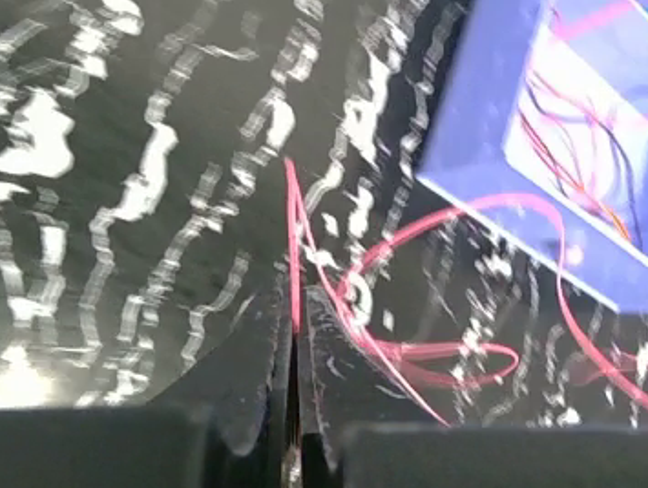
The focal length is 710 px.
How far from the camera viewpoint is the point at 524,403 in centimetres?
49.6

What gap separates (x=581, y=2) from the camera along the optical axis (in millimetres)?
484

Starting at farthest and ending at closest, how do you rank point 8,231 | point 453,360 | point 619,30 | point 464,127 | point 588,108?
1. point 588,108
2. point 619,30
3. point 453,360
4. point 464,127
5. point 8,231

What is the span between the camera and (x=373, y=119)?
433 millimetres

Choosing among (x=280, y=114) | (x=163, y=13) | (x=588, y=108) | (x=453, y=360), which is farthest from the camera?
(x=588, y=108)

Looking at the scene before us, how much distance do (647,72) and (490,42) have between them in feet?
0.530

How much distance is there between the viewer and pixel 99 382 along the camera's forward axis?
33.2cm

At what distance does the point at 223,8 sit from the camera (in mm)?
378

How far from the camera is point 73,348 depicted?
12.84 inches

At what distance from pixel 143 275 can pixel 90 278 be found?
0.085ft

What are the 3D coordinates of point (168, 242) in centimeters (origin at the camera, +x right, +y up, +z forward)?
(-7.8, 0.1, 35.4)

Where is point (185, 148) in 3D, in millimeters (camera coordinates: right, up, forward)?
(-71, 49, 362)

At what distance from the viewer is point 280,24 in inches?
15.66

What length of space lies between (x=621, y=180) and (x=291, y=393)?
53.7 cm

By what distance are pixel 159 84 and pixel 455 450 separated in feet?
1.132

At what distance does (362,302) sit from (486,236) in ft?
0.374

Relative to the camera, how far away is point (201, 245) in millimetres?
365

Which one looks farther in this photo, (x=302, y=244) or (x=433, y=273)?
(x=433, y=273)

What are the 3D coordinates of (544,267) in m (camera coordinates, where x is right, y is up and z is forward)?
(0.158, -0.017, 0.515)

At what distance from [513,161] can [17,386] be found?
274 mm

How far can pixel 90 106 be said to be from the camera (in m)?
0.335

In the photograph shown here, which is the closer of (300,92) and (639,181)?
(300,92)

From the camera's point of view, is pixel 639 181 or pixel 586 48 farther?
pixel 639 181
